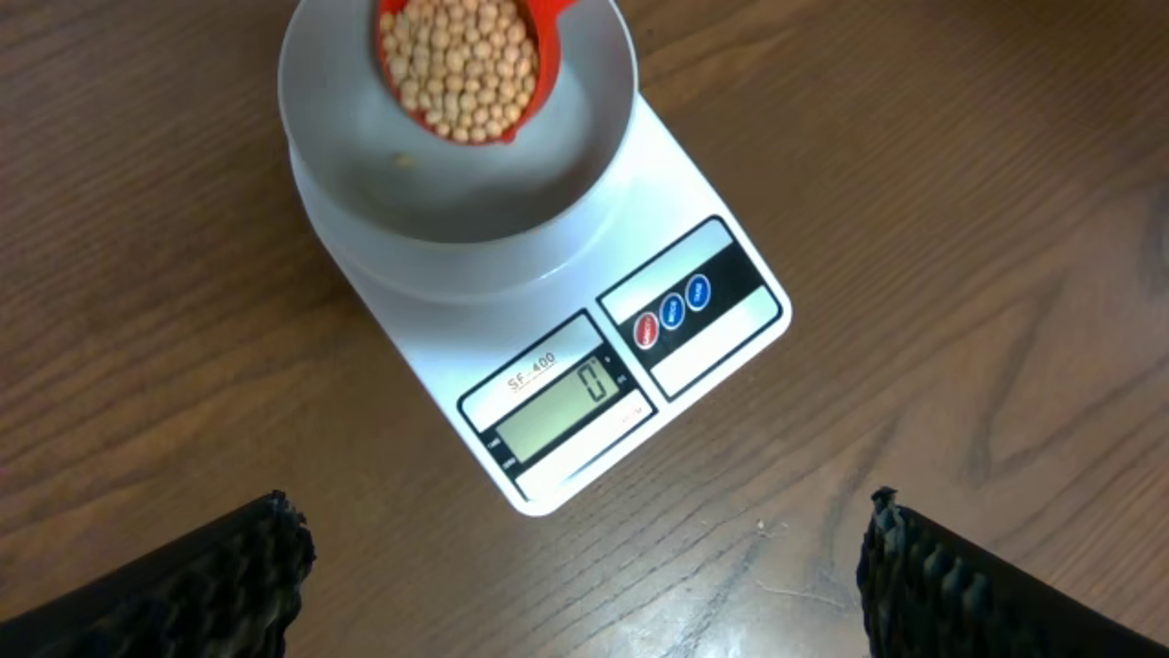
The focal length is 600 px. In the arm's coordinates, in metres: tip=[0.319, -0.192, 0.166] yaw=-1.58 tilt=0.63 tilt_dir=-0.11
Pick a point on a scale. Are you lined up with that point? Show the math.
Scale: pixel (567, 355)
Where the gripper would land if it went straight down: (559, 473)
Offset right in the picture ≈ 0.003 m
Offset up in the picture ≈ 0.049 m
Picture right, in the arm's axes = (cos(yaw), sin(yaw)) = (cos(-1.58), sin(-1.58)) = (-0.009, -1.000)
Picture up, in the arm's axes = (-sin(yaw), cos(yaw)) = (1.000, -0.009)
Move = offset right × picture right + offset up × picture up = 0.003 × (-0.009, -1.000) + 0.049 × (1.000, -0.009) = (0.049, -0.003) m
New position = tip + move = (0.319, -0.192) + (0.049, -0.003) = (0.368, -0.195) m
Length of the move = √(0.049² + (-0.003)²) = 0.049 m
Lined up (within 0.02 m)? 0.049 ≥ 0.02, so no
